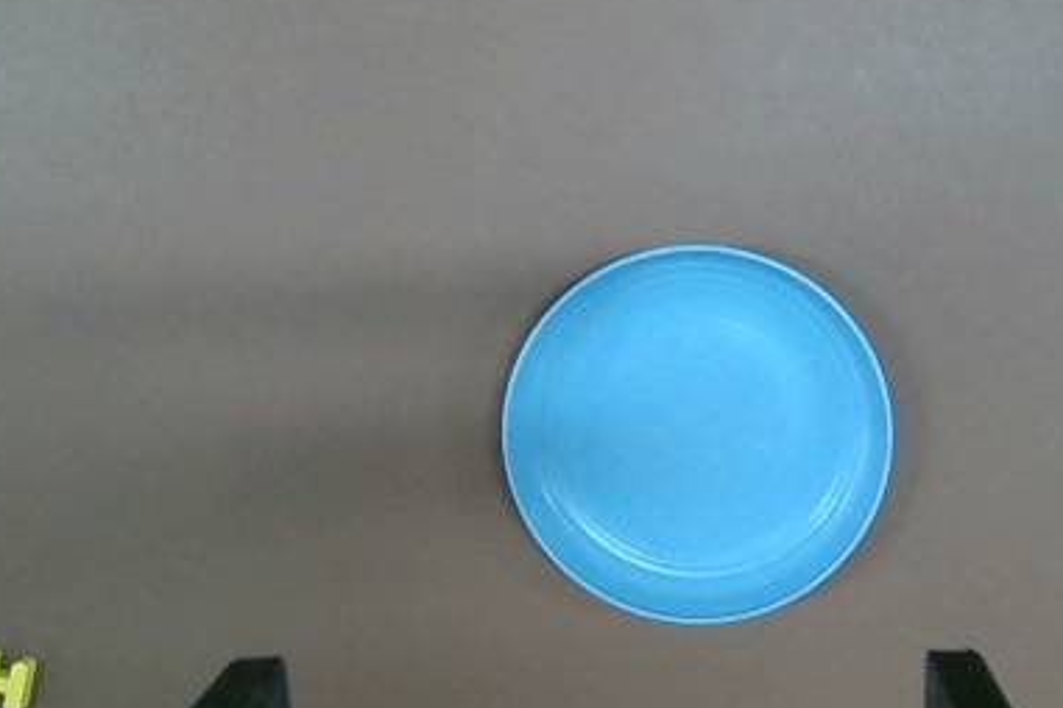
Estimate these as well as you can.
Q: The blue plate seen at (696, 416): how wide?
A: Approximately 19.6 centimeters.
